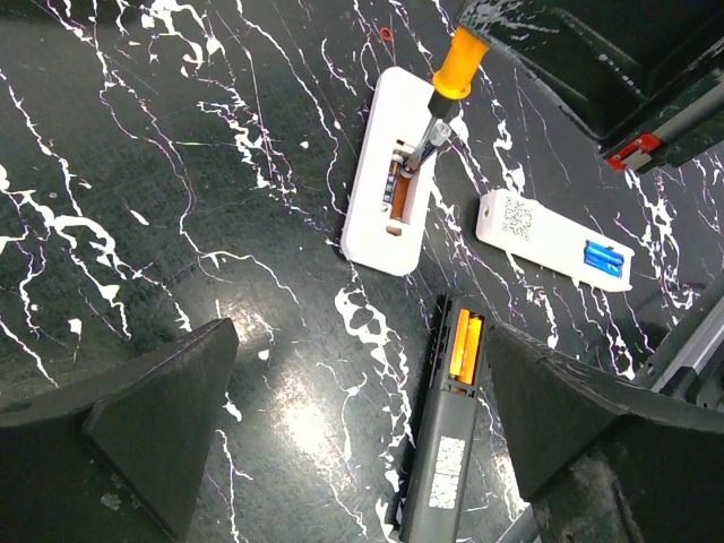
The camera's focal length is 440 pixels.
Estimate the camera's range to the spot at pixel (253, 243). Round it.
about 0.25 m
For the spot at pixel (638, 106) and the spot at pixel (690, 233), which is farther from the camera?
the spot at pixel (690, 233)
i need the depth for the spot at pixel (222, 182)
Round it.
about 0.24 m
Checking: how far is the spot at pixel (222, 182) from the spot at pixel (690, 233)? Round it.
about 0.45 m
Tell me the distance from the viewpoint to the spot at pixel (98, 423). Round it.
about 0.07 m
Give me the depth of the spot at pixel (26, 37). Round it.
about 0.21 m
